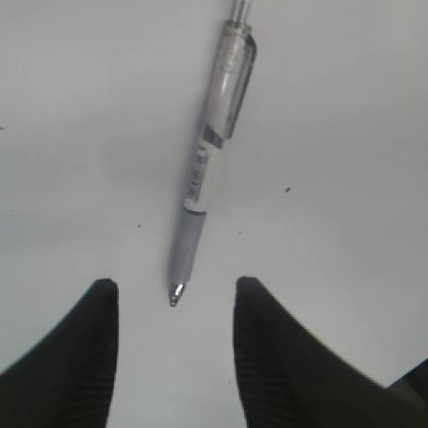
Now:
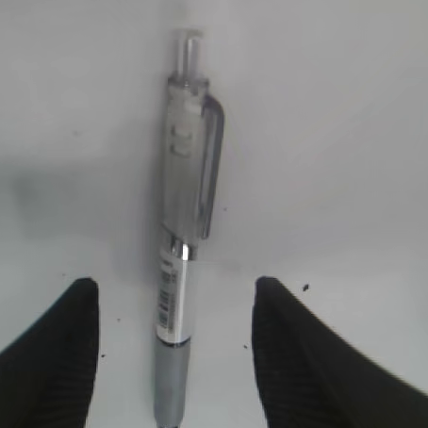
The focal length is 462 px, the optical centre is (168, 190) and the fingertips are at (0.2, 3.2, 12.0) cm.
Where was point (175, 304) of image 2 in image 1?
[203, 180]
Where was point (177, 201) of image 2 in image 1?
[216, 105]
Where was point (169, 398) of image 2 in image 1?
[184, 254]
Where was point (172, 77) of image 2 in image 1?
[229, 22]
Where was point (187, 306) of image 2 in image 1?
[210, 184]
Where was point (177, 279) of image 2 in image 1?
[208, 161]
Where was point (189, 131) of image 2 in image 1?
[235, 55]
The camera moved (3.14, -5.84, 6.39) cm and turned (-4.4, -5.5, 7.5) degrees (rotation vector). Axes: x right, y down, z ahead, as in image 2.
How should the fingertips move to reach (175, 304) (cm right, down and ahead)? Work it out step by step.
In image 1: (203, 180)
Lens distortion: small
Corrected for the turn = (203, 180) rotated by (4.4, 5.5, -7.5) degrees = (244, 137)
Parallax in y = 137 − 304 = -167 px
Pixels from centre = 137 − 190 = -53 px
Depth = (focal length × move down − pixels from centre × move ahead) ÷ parallax = (462 × (-5.84) − (-53) × 6.39) ÷ (-167) = (-2698.08 − (-338.67)) ÷ (-167) = -2359.41 ÷ (-167) = 14.1 cm
Right of the camera = (x − centre x) × depth ÷ focal length = (175 − 168) × 14.1 ÷ 462 = 0.2 cm
Down from the camera = (y − centre y) × depth ÷ focal length = (304 − 190) × 14.1 ÷ 462 = 3.5 cm
Offset = (right, down, depth) − fingertips = (0.2, 3.5, 14.1) − (0.2, 3.2, 12.0) = (0.0, 0.3, 2.1) cm
If I closed now, would that point be between the fingertips? no
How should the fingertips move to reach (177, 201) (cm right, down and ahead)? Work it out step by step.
In image 1: (216, 105)
Lens distortion: small
Corrected for the turn = (216, 105) rotated by (4.4, 5.5, -7.5) degrees = (248, 58)
Parallax in y = 58 − 201 = -143 px
Pixels from centre = 58 − 190 = -132 px
Depth = (focal length × move down − pixels from centre × move ahead) ÷ parallax = (462 × (-5.84) − (-132) × 6.39) ÷ (-143) = (-2698.08 − (-843.48)) ÷ (-143) = -1854.6 ÷ (-143) = 13.0 cm
Right of the camera = (x − centre x) × depth ÷ focal length = (177 − 168) × 13.0 ÷ 462 = 0.3 cm
Down from the camera = (y − centre y) × depth ÷ focal length = (201 − 190) × 13.0 ÷ 462 = 0.3 cm
Offset = (right, down, depth) − fingertips = (0.3, 0.3, 13.0) − (0.2, 3.2, 12.0) = (0.1, -2.9, 1.0) cm
If I closed now, would that point be between the fingertips? no
